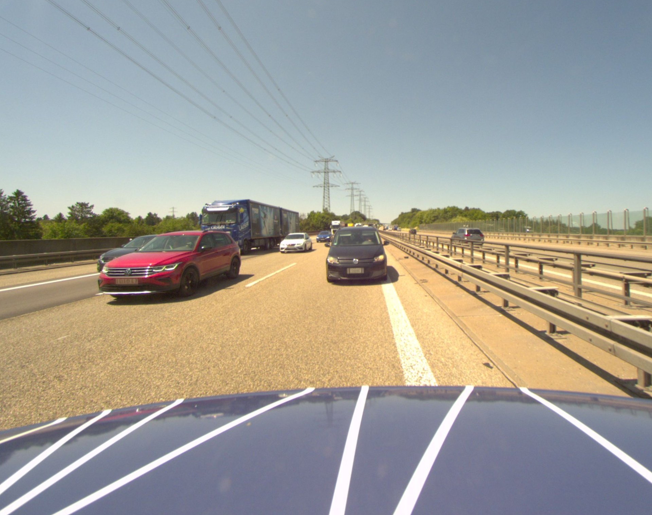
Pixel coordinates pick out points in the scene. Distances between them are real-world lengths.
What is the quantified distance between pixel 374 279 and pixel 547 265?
14.5ft

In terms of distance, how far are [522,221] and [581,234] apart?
45.9ft

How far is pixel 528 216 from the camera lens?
139 feet

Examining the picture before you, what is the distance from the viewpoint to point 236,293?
902 cm

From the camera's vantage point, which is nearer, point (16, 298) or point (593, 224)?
point (16, 298)

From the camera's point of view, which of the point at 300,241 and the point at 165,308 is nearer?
the point at 165,308

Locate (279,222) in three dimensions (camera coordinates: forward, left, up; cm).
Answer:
(3015, 431, 336)

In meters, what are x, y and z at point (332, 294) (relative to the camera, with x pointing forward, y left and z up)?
(8.11, -0.22, -0.93)

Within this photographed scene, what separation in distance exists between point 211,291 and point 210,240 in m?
1.50

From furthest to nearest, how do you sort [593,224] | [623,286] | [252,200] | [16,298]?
[593,224]
[252,200]
[16,298]
[623,286]

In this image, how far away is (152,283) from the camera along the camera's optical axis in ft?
24.3

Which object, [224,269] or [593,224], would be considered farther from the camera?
[593,224]

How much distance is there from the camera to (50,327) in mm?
6655

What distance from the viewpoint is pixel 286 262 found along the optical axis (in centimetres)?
1677

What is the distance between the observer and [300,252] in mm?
23708

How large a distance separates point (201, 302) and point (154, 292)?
1095 mm

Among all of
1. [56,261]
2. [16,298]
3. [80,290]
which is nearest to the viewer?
[16,298]

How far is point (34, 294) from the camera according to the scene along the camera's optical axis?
1041cm

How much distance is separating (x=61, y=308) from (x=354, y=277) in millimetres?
6938

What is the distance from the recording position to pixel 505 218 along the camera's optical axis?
165ft

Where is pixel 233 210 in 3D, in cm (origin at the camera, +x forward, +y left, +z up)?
(2104, 589, 315)

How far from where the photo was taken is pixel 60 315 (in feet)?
24.9

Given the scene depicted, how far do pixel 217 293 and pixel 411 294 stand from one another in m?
5.31
